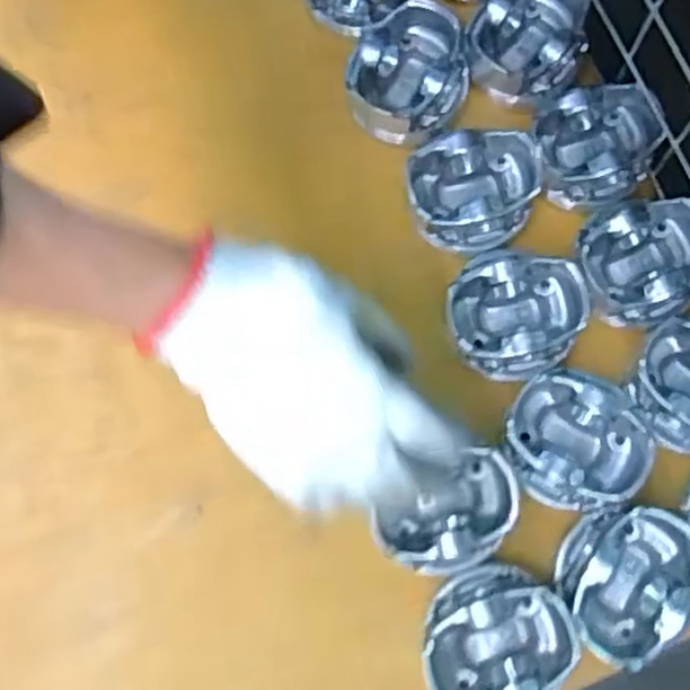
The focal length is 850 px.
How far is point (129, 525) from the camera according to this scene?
1.729ft

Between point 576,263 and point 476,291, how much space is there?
6.1 centimetres

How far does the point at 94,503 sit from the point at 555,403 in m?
0.28

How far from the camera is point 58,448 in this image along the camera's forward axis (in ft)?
1.77

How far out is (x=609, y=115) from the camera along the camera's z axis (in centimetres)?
52.8

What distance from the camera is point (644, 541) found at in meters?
0.50

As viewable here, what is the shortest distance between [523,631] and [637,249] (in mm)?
237

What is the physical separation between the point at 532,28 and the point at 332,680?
0.43 metres

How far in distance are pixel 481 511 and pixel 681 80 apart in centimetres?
26.6

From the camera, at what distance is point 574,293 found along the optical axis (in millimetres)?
498

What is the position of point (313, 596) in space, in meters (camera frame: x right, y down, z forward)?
(-0.018, 0.153, 0.547)

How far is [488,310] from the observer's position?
20.62 inches

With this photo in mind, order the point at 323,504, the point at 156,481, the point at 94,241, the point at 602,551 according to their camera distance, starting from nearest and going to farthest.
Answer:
the point at 94,241 → the point at 323,504 → the point at 602,551 → the point at 156,481

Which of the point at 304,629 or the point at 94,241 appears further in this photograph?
the point at 304,629

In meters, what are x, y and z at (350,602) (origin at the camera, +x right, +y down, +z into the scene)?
(0.004, 0.155, 0.543)

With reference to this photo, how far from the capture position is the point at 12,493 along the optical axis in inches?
21.28

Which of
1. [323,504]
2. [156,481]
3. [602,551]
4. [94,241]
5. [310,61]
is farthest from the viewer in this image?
[310,61]

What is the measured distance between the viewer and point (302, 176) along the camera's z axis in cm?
57.2

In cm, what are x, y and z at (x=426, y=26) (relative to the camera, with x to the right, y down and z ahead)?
(5.3, -20.5, 52.8)

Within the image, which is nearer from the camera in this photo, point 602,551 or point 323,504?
point 323,504

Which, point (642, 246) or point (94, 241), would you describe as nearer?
point (94, 241)

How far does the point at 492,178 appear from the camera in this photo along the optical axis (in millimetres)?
537

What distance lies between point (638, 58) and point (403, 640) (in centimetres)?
37.4
